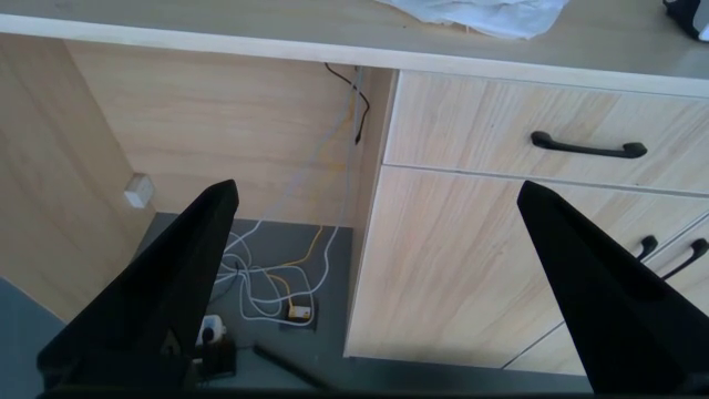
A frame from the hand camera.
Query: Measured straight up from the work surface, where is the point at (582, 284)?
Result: roughly 0.096 m
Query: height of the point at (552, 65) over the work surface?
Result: roughly 0.000 m
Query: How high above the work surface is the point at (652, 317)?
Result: roughly 0.108 m
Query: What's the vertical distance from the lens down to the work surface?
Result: roughly 0.176 m
